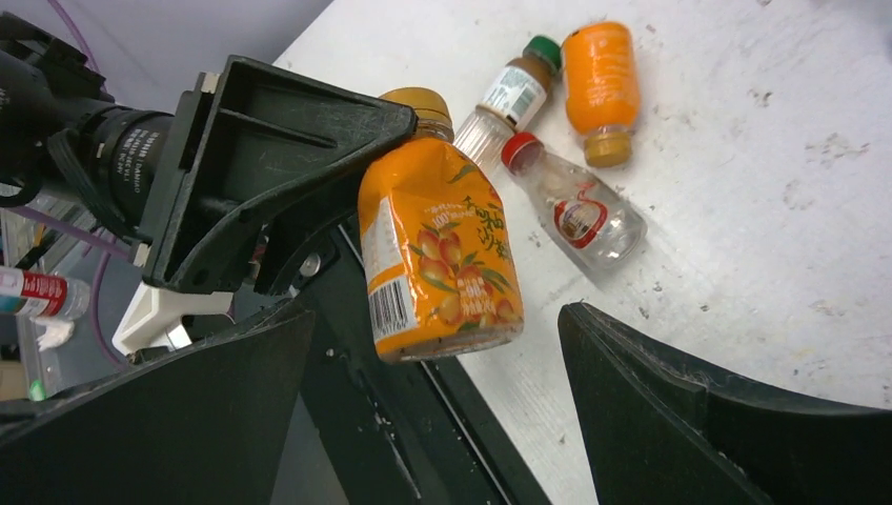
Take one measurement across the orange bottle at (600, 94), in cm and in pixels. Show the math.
True size: about 5.9 cm
Edge pixels: (568, 96), (639, 92)
Apparent size = sqrt((639 - 568)^2 + (96 - 92)^2) = 71 px
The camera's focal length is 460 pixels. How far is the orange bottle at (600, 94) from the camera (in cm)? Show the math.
Distance from the camera = focal length * true size / apparent size = 460 * 5.9 / 71 = 38.2 cm
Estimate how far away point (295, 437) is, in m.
0.484
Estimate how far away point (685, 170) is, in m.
0.392
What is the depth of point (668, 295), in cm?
37.3
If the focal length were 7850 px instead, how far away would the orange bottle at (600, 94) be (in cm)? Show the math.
Distance from the camera = focal length * true size / apparent size = 7850 * 5.9 / 71 = 652.3 cm
